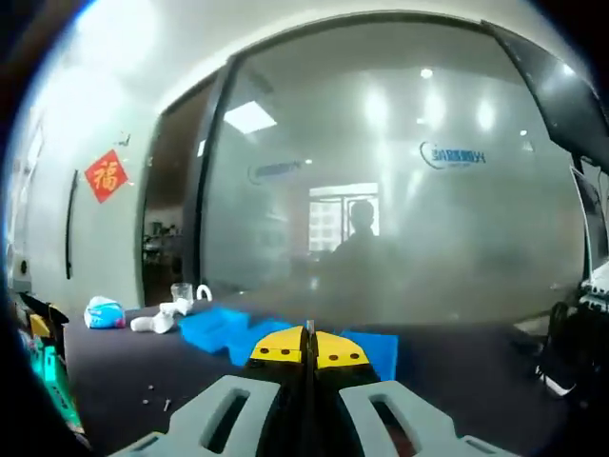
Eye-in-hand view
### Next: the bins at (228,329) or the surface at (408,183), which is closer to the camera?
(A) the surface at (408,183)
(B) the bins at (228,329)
B

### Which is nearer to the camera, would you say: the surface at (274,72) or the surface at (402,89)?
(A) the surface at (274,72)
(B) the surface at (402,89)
B

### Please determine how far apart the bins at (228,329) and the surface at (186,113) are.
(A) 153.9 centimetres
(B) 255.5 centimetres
A

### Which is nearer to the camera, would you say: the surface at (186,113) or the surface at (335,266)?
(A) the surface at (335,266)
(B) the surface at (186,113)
A

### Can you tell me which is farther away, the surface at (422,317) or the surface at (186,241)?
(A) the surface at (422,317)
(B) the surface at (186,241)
B

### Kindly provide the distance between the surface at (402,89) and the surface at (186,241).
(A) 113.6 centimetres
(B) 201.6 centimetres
A

